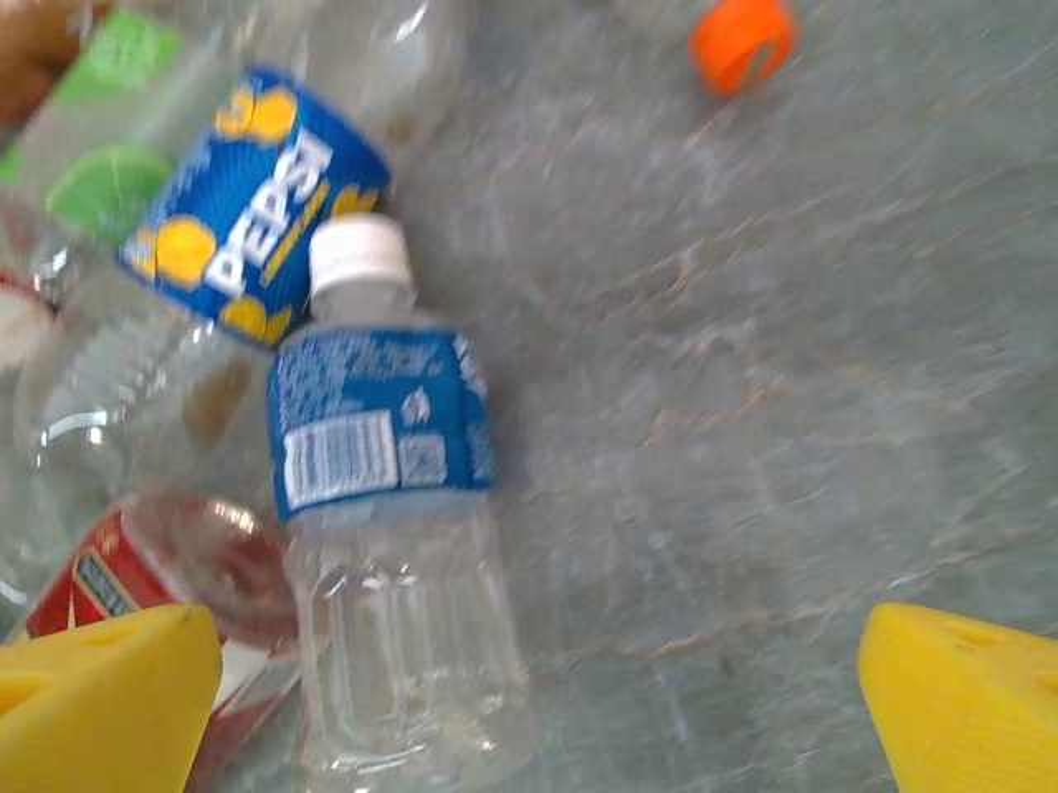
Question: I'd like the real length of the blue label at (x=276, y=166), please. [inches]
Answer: Approx. 2.9in.

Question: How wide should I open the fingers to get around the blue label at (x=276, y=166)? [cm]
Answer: Approx. 4.4cm.

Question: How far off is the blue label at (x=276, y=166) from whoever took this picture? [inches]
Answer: Approx. 7.7in.

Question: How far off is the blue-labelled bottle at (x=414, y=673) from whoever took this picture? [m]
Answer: Approx. 0.179m.

